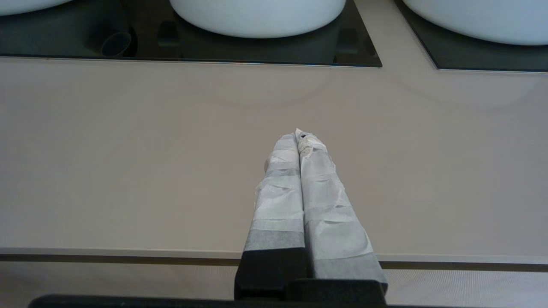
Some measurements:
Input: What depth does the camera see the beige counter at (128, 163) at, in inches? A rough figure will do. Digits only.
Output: 11
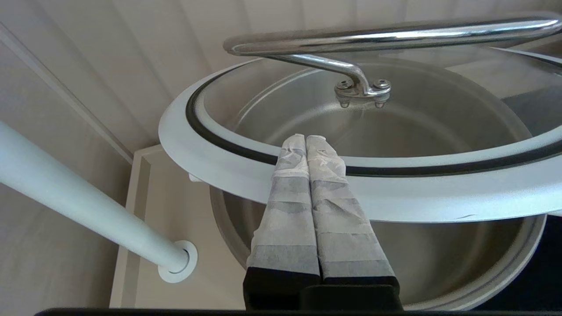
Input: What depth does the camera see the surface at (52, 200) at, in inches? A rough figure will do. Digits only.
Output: 9
